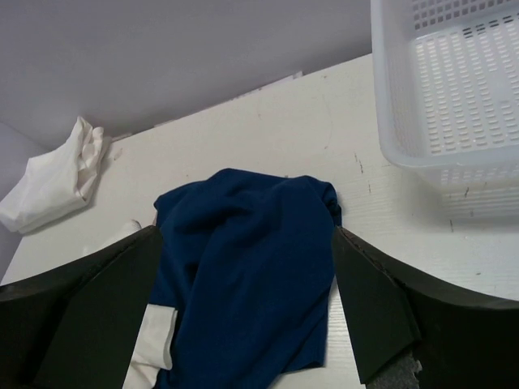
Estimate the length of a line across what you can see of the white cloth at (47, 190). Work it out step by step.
Real span ≈ 31.3 cm
Edge pixels: (5, 226), (109, 138)
Apparent span = √((109 - 5)² + (226 - 138)²) = 136 px
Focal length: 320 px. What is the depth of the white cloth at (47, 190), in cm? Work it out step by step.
Depth = focal length · real span / apparent span = 320 · 31.3 / 136 = 73.6 cm
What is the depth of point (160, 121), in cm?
76.5
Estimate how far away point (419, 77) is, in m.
0.450
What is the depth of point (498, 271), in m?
0.302
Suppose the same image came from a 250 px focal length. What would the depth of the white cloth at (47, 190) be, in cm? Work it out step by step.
Depth = focal length · real span / apparent span = 250 · 31.3 / 136 = 57.5 cm
